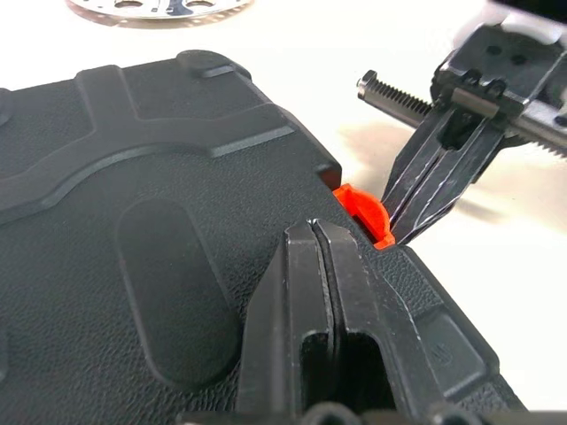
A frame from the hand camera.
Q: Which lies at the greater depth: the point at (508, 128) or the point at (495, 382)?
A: Between the point at (495, 382) and the point at (508, 128), the one that lies farther from the camera is the point at (508, 128).
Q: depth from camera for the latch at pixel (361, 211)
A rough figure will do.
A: The latch at pixel (361, 211) sits 5 in from the camera.
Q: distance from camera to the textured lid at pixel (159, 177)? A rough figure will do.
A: The textured lid at pixel (159, 177) is at a depth of 5 in.
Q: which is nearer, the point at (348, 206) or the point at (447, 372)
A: Looking at the point at (348, 206) and the point at (447, 372), what sits nearer the lens is the point at (447, 372).
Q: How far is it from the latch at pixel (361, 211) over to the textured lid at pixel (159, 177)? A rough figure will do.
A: Measured point to point, the latch at pixel (361, 211) and the textured lid at pixel (159, 177) are 3 in apart.
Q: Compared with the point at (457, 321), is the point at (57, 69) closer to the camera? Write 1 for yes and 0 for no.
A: 0
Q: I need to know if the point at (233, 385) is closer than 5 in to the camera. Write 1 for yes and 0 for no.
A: 1
